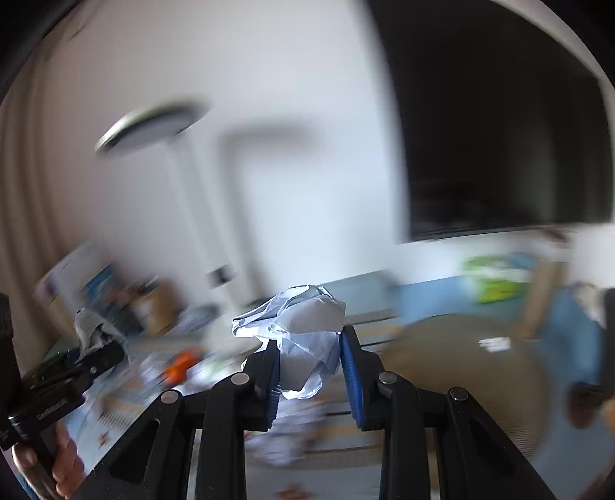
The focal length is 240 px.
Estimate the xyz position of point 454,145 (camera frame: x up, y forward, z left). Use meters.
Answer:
(0.206, 0.291, -0.235)

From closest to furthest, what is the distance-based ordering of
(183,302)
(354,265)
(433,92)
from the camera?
(433,92) < (354,265) < (183,302)

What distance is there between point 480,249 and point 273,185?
51.1cm

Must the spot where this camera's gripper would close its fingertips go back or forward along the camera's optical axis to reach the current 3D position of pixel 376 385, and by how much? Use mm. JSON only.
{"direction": "back", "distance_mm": 57}

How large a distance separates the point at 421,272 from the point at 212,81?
2.084ft

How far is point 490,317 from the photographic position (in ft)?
1.226

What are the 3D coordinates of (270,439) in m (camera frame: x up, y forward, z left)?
(-0.231, 0.264, 0.055)

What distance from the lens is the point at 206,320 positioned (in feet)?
1.815

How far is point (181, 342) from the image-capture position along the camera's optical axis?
50.1 cm

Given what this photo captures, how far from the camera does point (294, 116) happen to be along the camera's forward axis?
377 millimetres

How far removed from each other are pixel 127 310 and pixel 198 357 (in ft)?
1.039

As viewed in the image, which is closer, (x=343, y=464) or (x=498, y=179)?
(x=343, y=464)

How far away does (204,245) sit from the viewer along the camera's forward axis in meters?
0.431

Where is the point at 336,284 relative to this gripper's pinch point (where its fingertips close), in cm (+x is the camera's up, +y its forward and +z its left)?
(0.9, 40.9, -6.0)

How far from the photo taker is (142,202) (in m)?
0.459

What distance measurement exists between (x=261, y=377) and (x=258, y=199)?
0.432 meters

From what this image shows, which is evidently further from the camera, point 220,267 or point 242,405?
point 220,267

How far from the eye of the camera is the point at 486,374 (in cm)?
22.2

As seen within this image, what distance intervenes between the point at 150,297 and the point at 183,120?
434 mm

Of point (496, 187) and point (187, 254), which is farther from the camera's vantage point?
point (187, 254)

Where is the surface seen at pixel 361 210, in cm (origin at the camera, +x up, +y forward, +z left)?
(12.4, 46.3, -10.5)

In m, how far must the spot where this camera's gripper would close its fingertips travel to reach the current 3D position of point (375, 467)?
0.240

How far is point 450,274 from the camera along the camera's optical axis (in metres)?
0.519

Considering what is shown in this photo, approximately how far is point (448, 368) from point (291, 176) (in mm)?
422

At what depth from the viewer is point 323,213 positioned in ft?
1.542

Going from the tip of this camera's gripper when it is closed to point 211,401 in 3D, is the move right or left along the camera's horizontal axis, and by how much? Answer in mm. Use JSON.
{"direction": "left", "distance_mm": 31}

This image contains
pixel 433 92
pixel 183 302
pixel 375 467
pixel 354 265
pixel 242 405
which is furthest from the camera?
pixel 183 302
